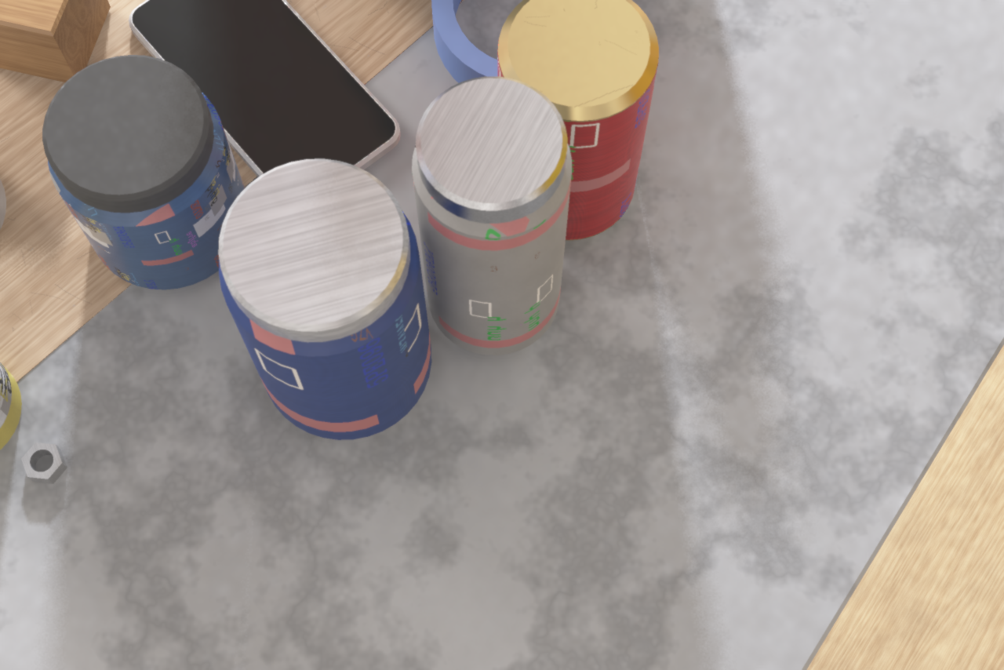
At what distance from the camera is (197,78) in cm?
71.9

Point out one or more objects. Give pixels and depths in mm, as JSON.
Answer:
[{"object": "can", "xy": [589, 93], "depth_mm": 586}]

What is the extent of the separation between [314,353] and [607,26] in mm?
181

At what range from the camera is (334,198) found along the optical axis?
556 millimetres

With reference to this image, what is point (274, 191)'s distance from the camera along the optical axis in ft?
1.828

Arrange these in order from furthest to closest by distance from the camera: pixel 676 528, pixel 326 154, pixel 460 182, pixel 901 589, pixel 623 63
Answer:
1. pixel 901 589
2. pixel 326 154
3. pixel 676 528
4. pixel 623 63
5. pixel 460 182

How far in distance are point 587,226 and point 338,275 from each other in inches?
6.76

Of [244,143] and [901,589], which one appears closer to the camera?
[244,143]

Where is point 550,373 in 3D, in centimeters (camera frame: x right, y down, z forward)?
(2.2, 1.8, 67.3)

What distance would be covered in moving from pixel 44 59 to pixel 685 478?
36.7 centimetres

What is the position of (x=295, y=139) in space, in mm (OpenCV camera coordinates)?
(-100, -95, 706)

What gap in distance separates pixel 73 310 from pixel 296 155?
0.128m

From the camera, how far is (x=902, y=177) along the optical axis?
2.326 feet

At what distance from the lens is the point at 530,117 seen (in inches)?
21.51

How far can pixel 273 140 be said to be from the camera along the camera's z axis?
70.6 centimetres

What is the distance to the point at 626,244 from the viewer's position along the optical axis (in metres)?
0.696

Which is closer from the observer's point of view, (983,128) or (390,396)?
(390,396)

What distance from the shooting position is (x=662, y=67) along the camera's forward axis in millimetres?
731
